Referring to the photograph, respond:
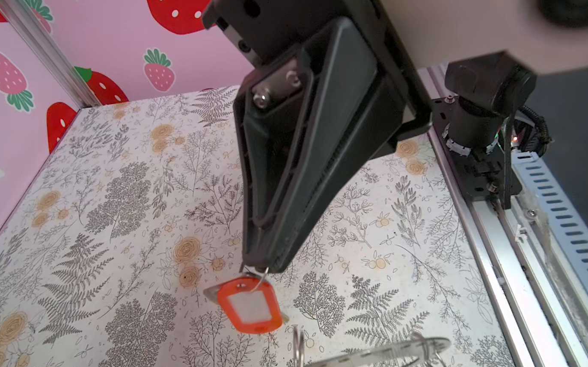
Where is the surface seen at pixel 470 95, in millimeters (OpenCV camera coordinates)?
(211, -95, 353)

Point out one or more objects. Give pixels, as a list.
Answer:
- keyring (250,306)

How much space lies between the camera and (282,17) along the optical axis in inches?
4.60

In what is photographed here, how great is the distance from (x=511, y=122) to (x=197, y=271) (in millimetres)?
424

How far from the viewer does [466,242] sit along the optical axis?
0.340 metres

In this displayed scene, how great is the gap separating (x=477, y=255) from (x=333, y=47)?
334 mm

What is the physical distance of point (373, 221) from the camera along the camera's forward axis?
0.379 metres

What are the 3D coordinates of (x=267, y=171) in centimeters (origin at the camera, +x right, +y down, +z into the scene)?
(-1.1, -0.4, 12.4)

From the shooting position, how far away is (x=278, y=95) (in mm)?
129

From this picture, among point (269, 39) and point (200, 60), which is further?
point (200, 60)

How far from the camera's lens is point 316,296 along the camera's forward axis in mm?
326

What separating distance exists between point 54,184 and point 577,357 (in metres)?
0.777

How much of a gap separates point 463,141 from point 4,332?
66.2 centimetres

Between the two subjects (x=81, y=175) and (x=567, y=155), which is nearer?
(x=567, y=155)

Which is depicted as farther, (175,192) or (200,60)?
(200,60)

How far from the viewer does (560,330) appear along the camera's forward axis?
26.4 centimetres

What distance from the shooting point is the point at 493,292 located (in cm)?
29.8

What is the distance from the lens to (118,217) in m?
0.458
